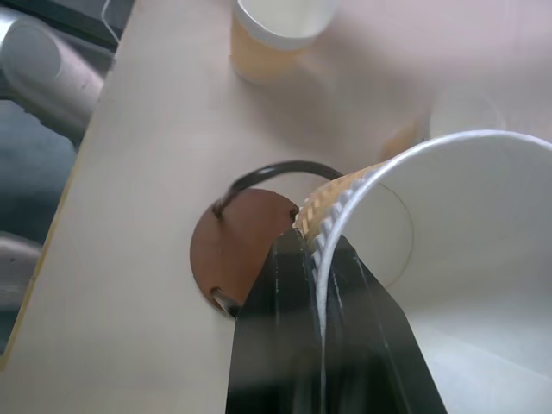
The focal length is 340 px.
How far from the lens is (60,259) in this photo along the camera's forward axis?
0.25 m

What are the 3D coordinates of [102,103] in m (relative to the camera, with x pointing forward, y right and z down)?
(0.268, -0.134, -0.082)

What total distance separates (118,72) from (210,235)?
0.501ft

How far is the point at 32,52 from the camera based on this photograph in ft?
1.21

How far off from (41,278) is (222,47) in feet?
0.77

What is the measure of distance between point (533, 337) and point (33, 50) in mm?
482

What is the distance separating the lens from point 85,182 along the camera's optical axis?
25.7cm

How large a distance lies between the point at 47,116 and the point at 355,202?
0.48 m

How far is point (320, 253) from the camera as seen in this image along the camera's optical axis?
0.07m

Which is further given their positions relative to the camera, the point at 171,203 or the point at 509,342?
the point at 171,203

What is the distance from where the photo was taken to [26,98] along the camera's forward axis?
0.39 metres

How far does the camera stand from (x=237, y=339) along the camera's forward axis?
0.201 feet

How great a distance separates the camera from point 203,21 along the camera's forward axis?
11.80 inches

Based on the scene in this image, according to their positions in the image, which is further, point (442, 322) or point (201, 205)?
point (201, 205)

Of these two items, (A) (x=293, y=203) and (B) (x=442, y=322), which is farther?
(A) (x=293, y=203)

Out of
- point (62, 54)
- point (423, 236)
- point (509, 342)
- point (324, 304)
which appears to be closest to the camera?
point (324, 304)

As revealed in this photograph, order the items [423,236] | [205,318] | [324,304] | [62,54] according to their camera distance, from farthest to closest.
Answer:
[62,54]
[205,318]
[423,236]
[324,304]

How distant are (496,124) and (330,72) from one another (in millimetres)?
151

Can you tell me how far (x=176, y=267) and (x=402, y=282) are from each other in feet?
0.59

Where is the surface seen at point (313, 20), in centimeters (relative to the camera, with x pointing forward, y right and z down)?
(24.1, 3.0, -13.3)

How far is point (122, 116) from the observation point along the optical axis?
271 millimetres

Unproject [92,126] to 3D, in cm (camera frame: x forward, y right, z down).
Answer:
(26.4, -13.9, -6.3)

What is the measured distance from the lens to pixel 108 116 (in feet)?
0.88
